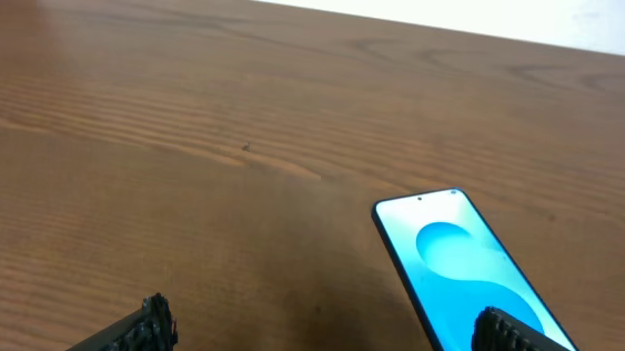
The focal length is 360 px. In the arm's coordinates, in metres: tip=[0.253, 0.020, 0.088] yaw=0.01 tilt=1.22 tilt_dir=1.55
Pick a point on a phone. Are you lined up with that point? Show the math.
Phone: at (462, 277)
Going straight down, the gripper lands: below the picture
Error right in the picture ≈ 0.095 m
Error up in the picture ≈ 0.078 m
Picture right, in the arm's axes = (cos(yaw), sin(yaw)) = (cos(0.01), sin(0.01)) = (1.000, 0.010)
Picture up, in the arm's axes = (-sin(yaw), cos(yaw)) = (-0.010, 1.000)
Move = error right · picture right + error up · picture up = 0.095 · (1.000, 0.010) + 0.078 · (-0.010, 1.000) = (0.094, 0.079) m
Goal = tip + move = (0.253, 0.020) + (0.094, 0.079) = (0.347, 0.099) m
Distance to move = √(0.094² + 0.079²) = 0.123 m
Lined up (within 0.02 m)? 0.123 ≥ 0.02, so no
